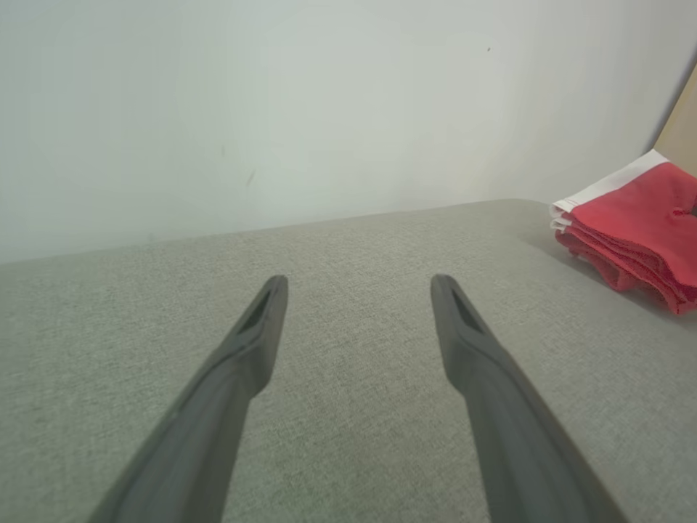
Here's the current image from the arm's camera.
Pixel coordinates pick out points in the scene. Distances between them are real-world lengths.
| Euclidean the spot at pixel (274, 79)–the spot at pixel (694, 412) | 0.484 metres. |
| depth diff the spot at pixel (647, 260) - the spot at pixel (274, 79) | -0.129 metres. |
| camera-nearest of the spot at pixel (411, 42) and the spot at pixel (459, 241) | The spot at pixel (459, 241). |
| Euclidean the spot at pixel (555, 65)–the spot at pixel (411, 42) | 0.359 metres. |
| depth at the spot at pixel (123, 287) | 0.217 metres. |
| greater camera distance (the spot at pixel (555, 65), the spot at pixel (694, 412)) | The spot at pixel (555, 65). |
